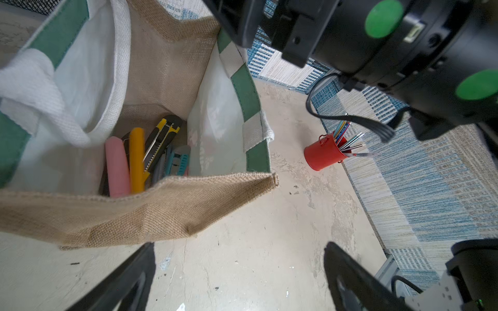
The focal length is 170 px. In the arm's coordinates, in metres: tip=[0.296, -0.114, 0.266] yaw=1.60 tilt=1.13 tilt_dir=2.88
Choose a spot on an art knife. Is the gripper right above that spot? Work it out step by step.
Art knife: pixel (163, 136)
Where the gripper would land: (159, 265)
Offset right in the image ≈ -0.045 m (measured in the arm's xy plane; from this camera angle, the point appears right of the landing spot)
Offset up in the image ≈ 0.200 m
Image right, in the arm's axes = (cos(yaw), sin(yaw)) = (cos(1.60), sin(1.60)) = (-0.029, 1.000)
Image up, in the arm's axes = (-sin(yaw), cos(yaw)) = (-1.000, -0.029)
Move = offset right × image right + offset up × image up = -0.045 × (-0.029, 1.000) + 0.200 × (-1.000, -0.029) = (-0.199, -0.051) m
Goal = tip + move = (0.296, -0.114) + (-0.199, -0.051) = (0.097, -0.165) m
Distance to move = √((-0.199)² + (-0.051)²) = 0.205 m
Lined up (within 0.02 m)? 0.205 ≥ 0.02, so no
